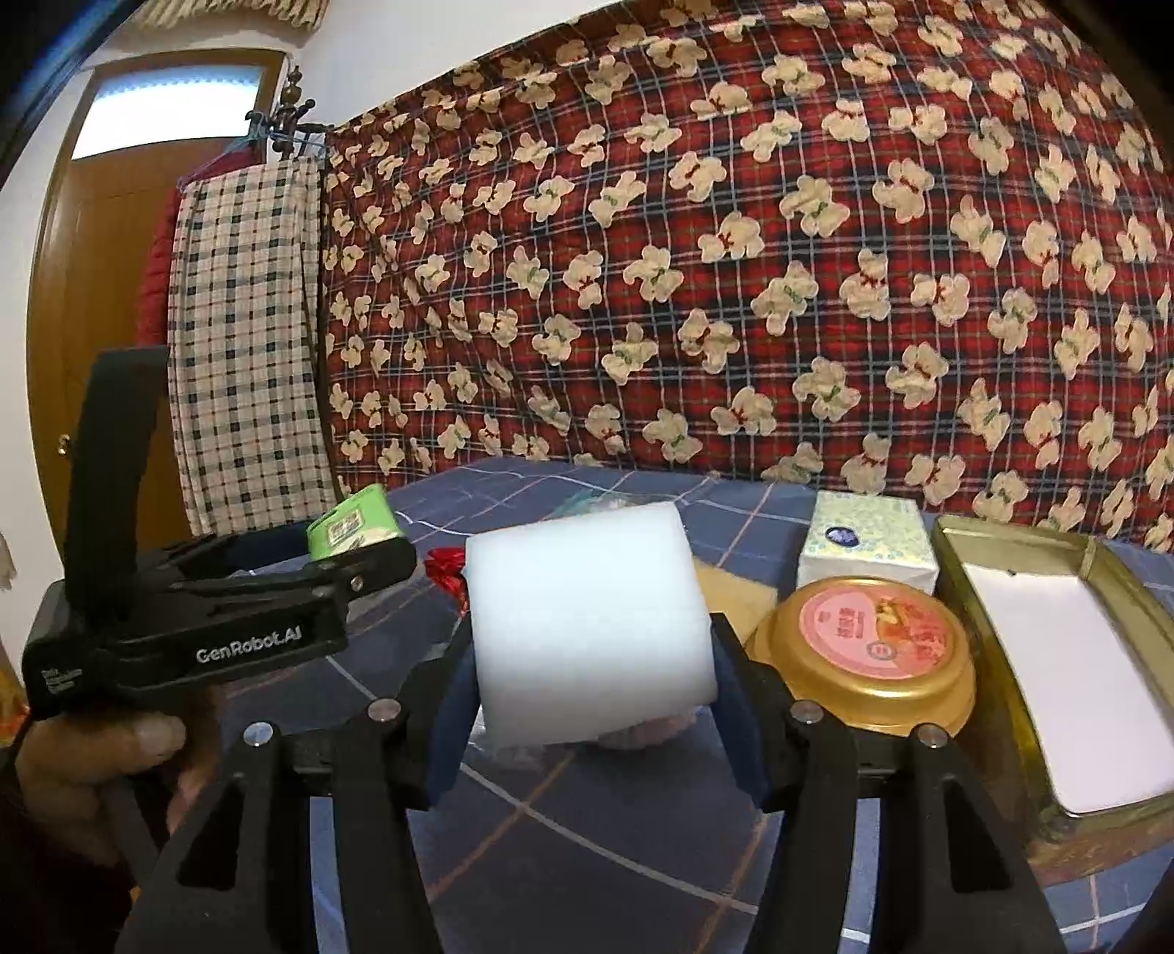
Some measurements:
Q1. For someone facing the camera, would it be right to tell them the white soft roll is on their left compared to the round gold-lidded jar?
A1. no

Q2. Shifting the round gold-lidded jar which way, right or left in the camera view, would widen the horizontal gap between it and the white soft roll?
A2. right

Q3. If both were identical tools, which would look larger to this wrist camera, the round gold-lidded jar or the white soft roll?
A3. the white soft roll

